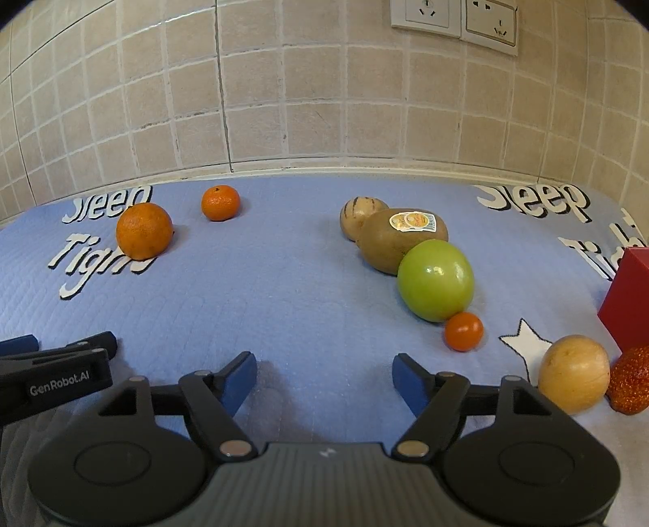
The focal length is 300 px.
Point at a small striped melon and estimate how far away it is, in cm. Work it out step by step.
Pixel: (359, 213)
Opposite edges: (342, 232), (373, 197)
Size in pixels = √((373 − 342)² + (232 − 197)²) = 47 px
Physical size ≈ 3.9 cm
Distance = focal length × physical size ÷ size in pixels = 300 × 3.9 ÷ 47 = 24.9 cm
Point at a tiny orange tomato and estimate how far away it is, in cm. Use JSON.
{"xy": [463, 330], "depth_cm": 15.9}
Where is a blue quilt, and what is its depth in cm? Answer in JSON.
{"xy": [284, 284], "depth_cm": 21.3}
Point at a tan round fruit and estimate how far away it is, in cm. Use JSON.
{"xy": [574, 373], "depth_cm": 10.9}
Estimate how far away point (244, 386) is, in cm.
11.4
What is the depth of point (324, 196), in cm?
32.3
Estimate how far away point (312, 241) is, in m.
0.257
